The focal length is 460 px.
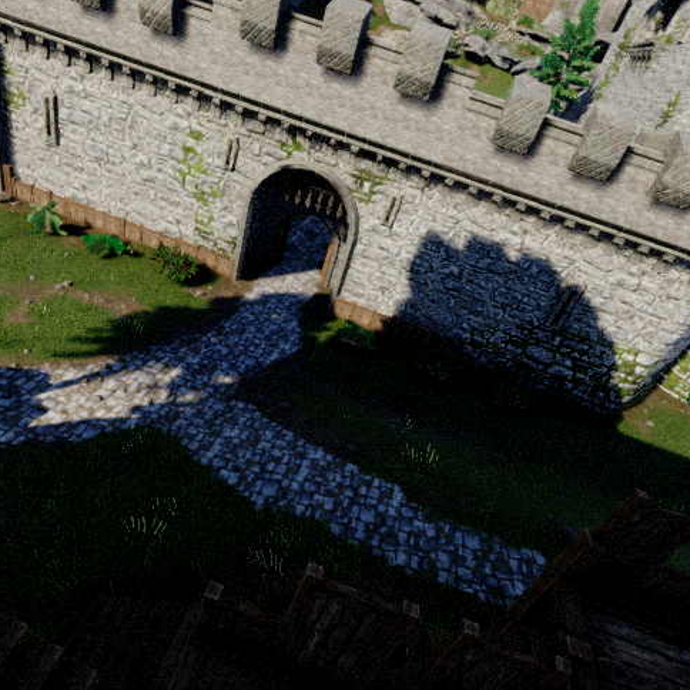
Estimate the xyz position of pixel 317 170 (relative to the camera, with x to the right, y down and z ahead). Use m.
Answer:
(-1.18, -7.37, 18.68)

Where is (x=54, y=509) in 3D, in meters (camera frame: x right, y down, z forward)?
(-7.05, 3.95, 11.24)

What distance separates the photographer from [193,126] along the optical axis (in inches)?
748

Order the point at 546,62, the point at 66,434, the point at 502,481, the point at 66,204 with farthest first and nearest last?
1. the point at 546,62
2. the point at 66,204
3. the point at 502,481
4. the point at 66,434

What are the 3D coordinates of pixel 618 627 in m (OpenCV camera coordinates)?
(4.46, 4.59, 7.87)

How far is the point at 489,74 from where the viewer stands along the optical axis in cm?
4212

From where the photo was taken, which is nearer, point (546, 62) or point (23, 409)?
point (23, 409)

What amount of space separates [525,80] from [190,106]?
13300mm

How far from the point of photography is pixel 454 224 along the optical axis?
749 inches

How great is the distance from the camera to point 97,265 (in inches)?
794

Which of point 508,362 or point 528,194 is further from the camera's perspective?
point 508,362

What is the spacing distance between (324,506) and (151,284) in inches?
516

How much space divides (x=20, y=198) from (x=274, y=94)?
48.9ft

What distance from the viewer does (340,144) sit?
18164mm

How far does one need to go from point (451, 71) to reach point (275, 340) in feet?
40.4

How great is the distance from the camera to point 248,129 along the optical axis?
1856 centimetres

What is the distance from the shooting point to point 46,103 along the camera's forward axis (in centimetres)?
1967

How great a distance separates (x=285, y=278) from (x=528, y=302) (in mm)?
12012

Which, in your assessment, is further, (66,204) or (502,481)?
(66,204)

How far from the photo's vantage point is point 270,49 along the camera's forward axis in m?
16.4

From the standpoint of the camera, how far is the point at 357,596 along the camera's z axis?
15.5 ft

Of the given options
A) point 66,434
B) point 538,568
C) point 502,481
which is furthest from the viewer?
point 502,481

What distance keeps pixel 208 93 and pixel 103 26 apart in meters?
4.78
